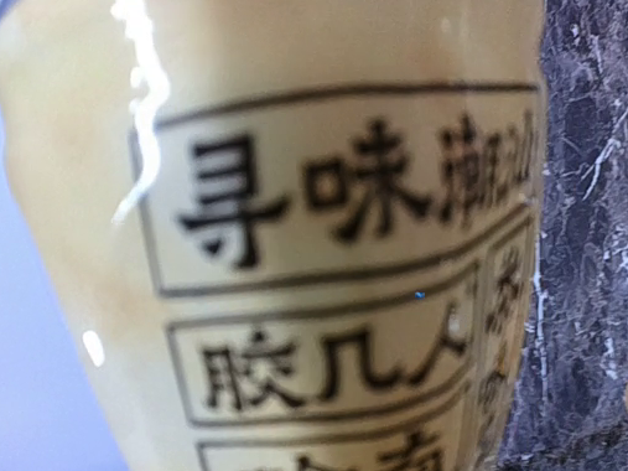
Query: How far does the spot at pixel (561, 135) lie from the point of view of this shot?
Options: 90.2 centimetres | 131.1 centimetres | 42.7 centimetres | 62.1 centimetres
Result: 42.7 centimetres
Query: How far away does the spot at pixel (82, 457) sit from the point where this was shot?
Options: 29.5 centimetres | 55.3 centimetres | 8.4 centimetres | 15.7 centimetres
Result: 55.3 centimetres
Query: Estimate the distance from the camera to the spot at pixel (11, 220).
Options: 50.2 centimetres | 103.4 centimetres
Result: 50.2 centimetres
Query: Say the depth of the spot at pixel (56, 384).
Options: 53.6 centimetres | 22.1 centimetres | 83.4 centimetres | 34.4 centimetres
Result: 53.6 centimetres
Query: So how far is the spot at pixel (600, 453) from the spot at pixel (561, 135)?
Options: 18.4 centimetres | 13.1 centimetres | 25.9 centimetres | 36.4 centimetres
Result: 36.4 centimetres
Query: Calculate the distance from the spot at pixel (19, 431) to the spot at pixel (11, 220).
Options: 34.7 centimetres | 17.1 centimetres | 24.3 centimetres
Result: 34.7 centimetres
Query: Which object lies further away from the lens, the spot at pixel (600, 453) or the spot at pixel (19, 431)?
Options: the spot at pixel (600, 453) | the spot at pixel (19, 431)
Result: the spot at pixel (19, 431)
Query: Range to the spot at pixel (46, 460)?
Options: 79.9 centimetres | 54.3 centimetres | 117.6 centimetres | 36.9 centimetres
Result: 54.3 centimetres
